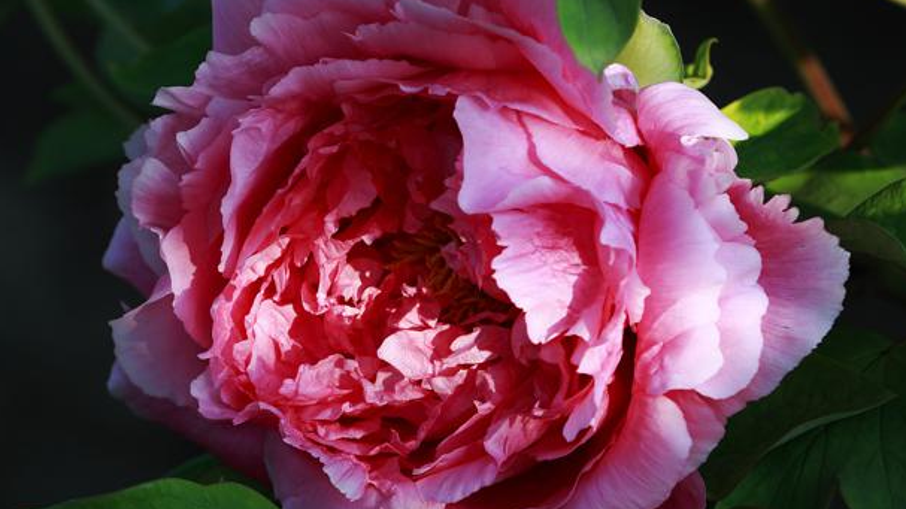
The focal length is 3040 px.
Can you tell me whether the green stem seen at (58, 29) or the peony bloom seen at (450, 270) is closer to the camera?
The peony bloom, it seems.
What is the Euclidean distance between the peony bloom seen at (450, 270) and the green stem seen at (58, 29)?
They're about 20.4 cm apart.
